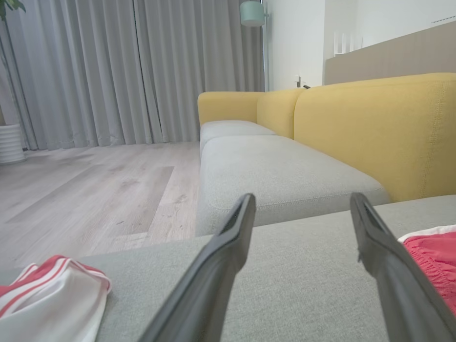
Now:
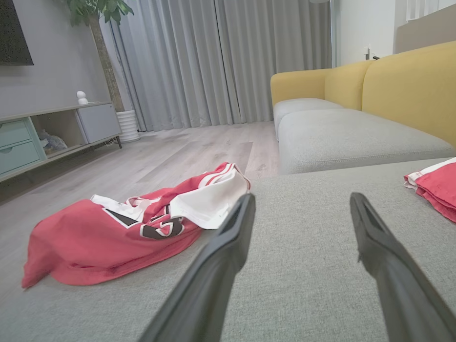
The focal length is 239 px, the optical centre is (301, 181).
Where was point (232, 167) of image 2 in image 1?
[64, 268]
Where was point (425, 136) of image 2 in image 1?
[356, 173]
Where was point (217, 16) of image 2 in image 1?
[137, 25]
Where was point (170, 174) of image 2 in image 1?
[56, 209]
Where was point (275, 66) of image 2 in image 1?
[203, 84]
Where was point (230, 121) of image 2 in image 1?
[149, 140]
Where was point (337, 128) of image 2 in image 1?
[264, 162]
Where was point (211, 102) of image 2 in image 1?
[126, 118]
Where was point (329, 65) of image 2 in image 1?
[262, 88]
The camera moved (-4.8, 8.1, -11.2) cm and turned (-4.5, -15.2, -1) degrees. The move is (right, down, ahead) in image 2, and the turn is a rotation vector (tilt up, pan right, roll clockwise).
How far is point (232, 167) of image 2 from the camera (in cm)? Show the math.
In image 1: (64, 268)
Lens distortion: too large to triangulate
Estimated depth ~ 37.6 cm
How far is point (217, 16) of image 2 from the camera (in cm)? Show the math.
In image 1: (137, 25)
Lens distortion: too large to triangulate
Estimated depth ~ 321.3 cm
